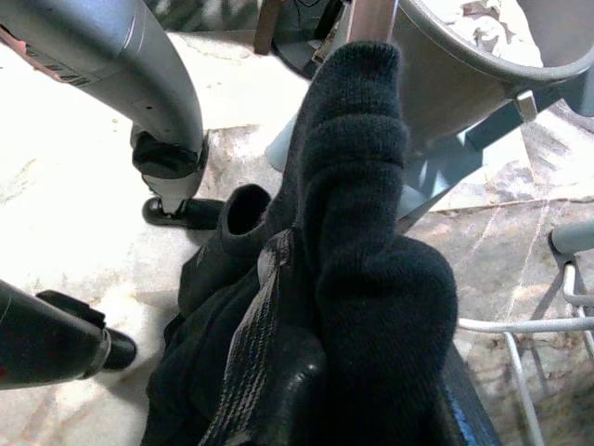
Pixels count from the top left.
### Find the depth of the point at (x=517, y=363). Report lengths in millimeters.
Approx. 771mm.

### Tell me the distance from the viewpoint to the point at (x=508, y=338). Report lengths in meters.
Approx. 0.773m.

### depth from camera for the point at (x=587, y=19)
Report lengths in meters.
Approx. 0.466m.

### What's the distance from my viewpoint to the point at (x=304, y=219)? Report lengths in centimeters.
Approx. 7.3cm.

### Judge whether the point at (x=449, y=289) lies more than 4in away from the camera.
No.

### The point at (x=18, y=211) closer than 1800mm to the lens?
Yes.

